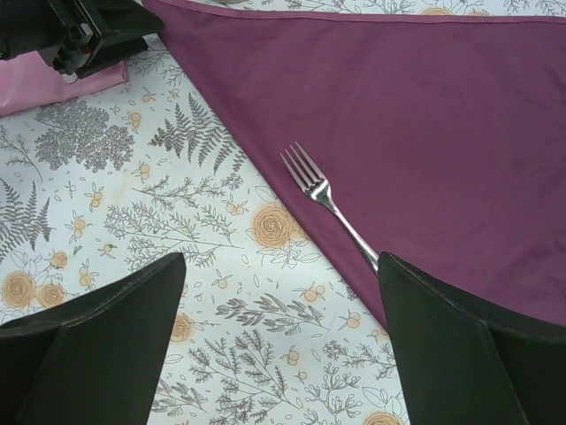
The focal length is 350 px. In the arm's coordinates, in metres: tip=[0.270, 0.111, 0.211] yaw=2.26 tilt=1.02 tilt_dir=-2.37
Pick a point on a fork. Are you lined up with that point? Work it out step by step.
Fork: pixel (305, 172)
Spot straight below the gripper: (307, 263)
Offset right in the image: about -0.002 m
Offset up in the image: about 0.090 m
Image right, in the arm's axes = (cos(yaw), sin(yaw)) = (cos(2.26), sin(2.26)) = (-0.636, 0.772)
Image up, in the arm's axes = (-sin(yaw), cos(yaw)) = (-0.772, -0.636)
Move = offset right * image right + offset up * image up = -0.002 * (-0.636, 0.772) + 0.090 * (-0.772, -0.636) = (-0.068, -0.059) m
New position = tip + move = (0.270, 0.111) + (-0.068, -0.059) = (0.202, 0.052) m
Distance to move = sqrt((-0.068)^2 + (-0.059)^2) = 0.090 m
Lined up (within 0.02 m)? 0.090 >= 0.02, so no
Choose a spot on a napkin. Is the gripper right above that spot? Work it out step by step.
Napkin: pixel (429, 117)
Spot straight below the gripper: (307, 263)
Offset right in the image: about 0.120 m
Offset up in the image: about 0.143 m
Image right, in the arm's axes = (cos(yaw), sin(yaw)) = (cos(2.26), sin(2.26)) = (-0.636, 0.772)
Image up, in the arm's axes = (-sin(yaw), cos(yaw)) = (-0.772, -0.636)
Move = offset right * image right + offset up * image up = 0.120 * (-0.636, 0.772) + 0.143 * (-0.772, -0.636) = (-0.187, 0.002) m
New position = tip + move = (0.270, 0.111) + (-0.187, 0.002) = (0.083, 0.113) m
Distance to move = sqrt((-0.187)^2 + 0.002^2) = 0.187 m
Lined up (within 0.02 m)? 0.187 >= 0.02, so no
